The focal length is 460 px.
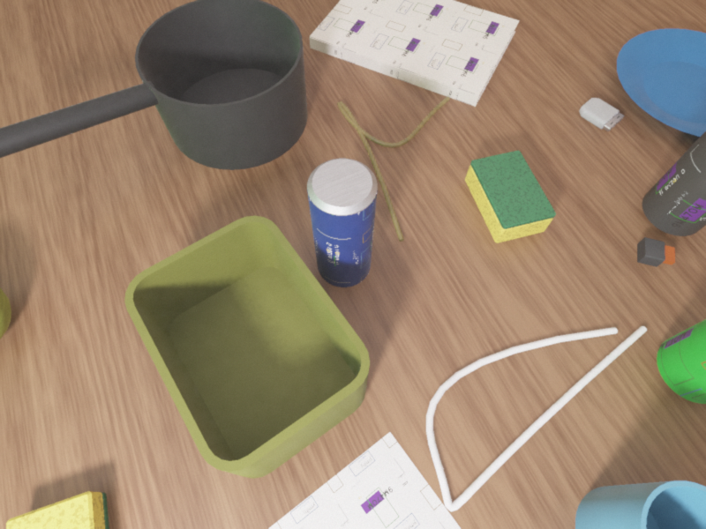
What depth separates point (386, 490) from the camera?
367mm

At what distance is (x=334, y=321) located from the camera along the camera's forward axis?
14.02 inches

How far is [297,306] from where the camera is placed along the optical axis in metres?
0.44

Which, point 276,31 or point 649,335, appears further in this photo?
point 276,31

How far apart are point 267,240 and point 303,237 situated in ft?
0.24

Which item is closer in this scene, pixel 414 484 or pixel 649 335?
pixel 414 484

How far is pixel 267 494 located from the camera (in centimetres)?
36.5

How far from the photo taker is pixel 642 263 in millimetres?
463

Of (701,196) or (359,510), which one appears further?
(701,196)

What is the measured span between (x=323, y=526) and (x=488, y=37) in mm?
592

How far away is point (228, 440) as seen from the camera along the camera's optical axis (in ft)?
1.25

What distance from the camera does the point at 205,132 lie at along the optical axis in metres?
0.46

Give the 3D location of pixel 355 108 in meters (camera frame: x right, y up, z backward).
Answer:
(0.003, 0.192, -0.563)

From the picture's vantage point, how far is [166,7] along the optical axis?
65.2 cm

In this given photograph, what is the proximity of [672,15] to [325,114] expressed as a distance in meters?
0.53

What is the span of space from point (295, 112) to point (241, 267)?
18.5 cm

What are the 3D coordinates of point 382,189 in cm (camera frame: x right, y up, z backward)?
(3.2, 8.2, -50.2)
